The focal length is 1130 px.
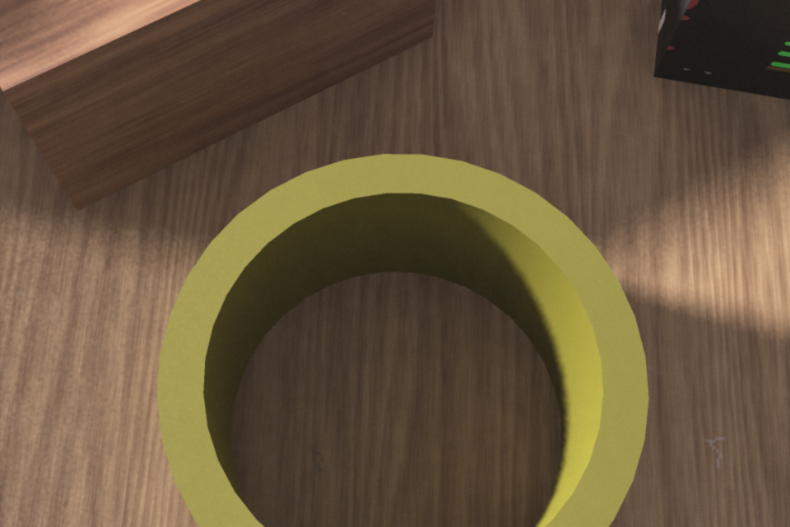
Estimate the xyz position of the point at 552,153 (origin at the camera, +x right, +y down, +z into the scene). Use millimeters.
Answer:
(40, -28, 285)

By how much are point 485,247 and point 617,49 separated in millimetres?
83

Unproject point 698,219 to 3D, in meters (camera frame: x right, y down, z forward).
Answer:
(0.075, -0.011, 0.280)

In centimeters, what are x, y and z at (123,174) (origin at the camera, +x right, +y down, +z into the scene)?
(-6.5, -2.2, 27.3)

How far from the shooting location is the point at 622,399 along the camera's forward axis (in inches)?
8.47

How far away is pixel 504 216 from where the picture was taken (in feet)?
0.745

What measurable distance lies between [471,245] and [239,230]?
5.3cm

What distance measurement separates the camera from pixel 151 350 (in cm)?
26.5

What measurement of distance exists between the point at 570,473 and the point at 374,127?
0.337ft

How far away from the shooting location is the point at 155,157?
274 millimetres

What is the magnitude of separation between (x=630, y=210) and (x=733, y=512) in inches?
2.98

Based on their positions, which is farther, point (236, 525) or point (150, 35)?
point (150, 35)

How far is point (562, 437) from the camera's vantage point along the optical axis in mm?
260

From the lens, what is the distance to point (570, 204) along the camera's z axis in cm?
28.1

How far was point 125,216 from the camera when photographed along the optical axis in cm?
27.7

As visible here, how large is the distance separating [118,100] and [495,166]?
0.309ft

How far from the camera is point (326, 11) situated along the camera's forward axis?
0.257 metres

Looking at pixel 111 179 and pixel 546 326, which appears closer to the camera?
pixel 546 326

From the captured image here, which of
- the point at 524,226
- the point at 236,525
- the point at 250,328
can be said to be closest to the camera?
the point at 236,525

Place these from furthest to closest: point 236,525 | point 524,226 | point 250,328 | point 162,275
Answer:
point 162,275, point 250,328, point 524,226, point 236,525

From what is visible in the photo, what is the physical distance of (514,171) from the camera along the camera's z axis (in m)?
0.283

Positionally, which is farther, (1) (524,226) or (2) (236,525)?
(1) (524,226)

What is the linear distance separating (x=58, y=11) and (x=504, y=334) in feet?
0.402
